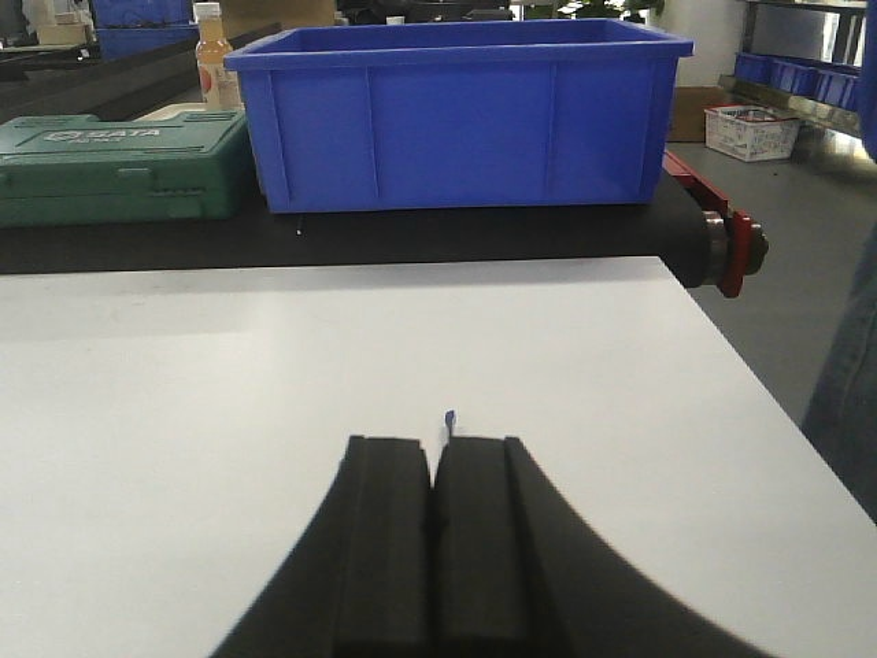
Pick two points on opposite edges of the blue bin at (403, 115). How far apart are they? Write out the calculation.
Real size ~ 43.9 cm
Endpoints: (250, 120), (669, 109)
Size in the image = sqrt((669 - 250)**2 + (120 - 109)**2) = 419 px
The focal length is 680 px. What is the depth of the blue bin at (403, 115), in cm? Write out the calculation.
Distance from the camera = focal length * real size / size in the image = 680 * 43.9 / 419 = 71.2 cm
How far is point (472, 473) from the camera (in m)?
0.10
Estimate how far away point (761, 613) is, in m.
0.33
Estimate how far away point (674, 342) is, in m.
0.57
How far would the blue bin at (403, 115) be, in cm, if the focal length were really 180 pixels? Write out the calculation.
Distance from the camera = focal length * real size / size in the image = 180 * 43.9 / 419 = 18.9 cm
